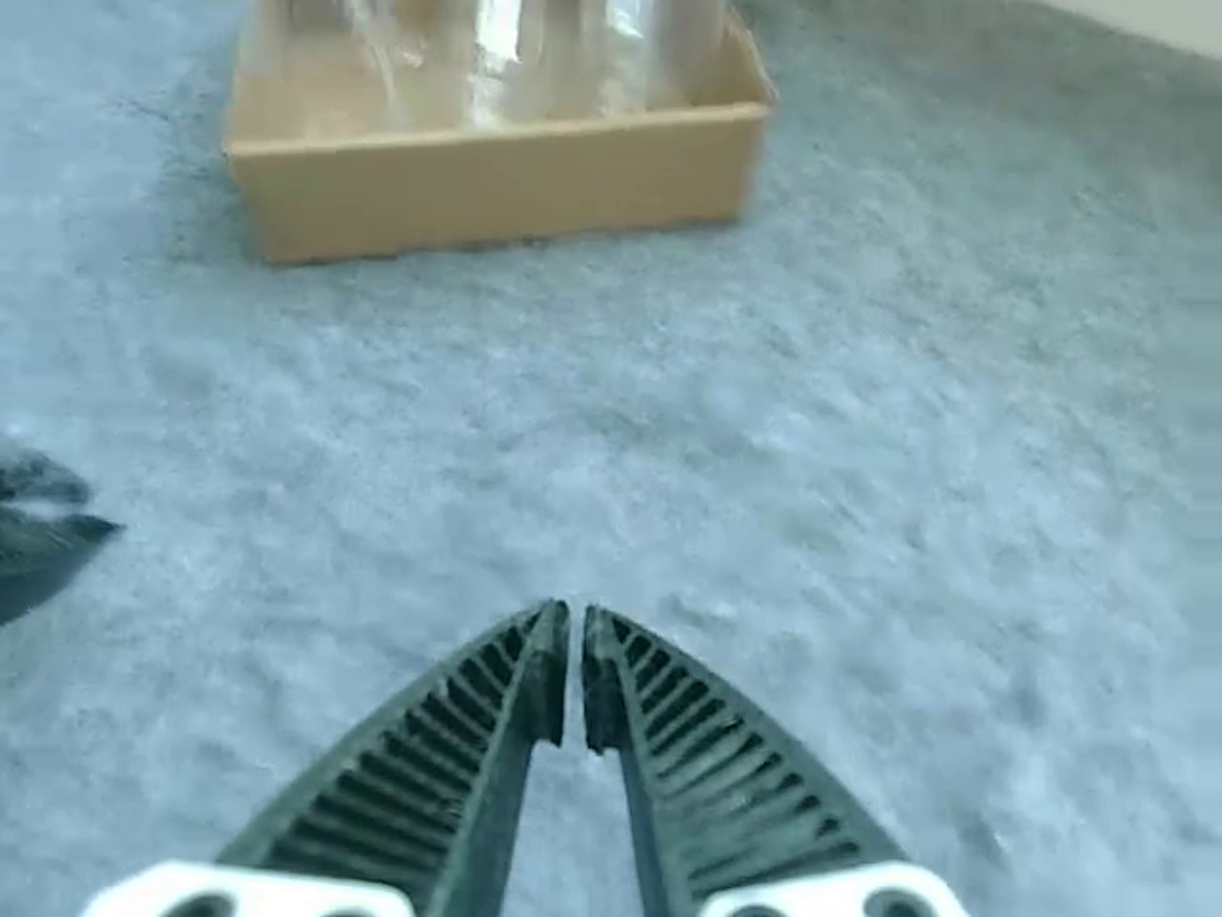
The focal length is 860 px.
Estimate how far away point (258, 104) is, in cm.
26.8
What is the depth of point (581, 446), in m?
0.226
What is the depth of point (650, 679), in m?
0.111
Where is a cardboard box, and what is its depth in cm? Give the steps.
Location: (499, 182)
Endpoints: (224, 131), (762, 131)
Size in pixels = 762 - 224 = 538 px
Actual size: about 15.1 cm
Depth = focal length * actual size / size in pixels = 860 * 15.1 / 538 = 24.1 cm
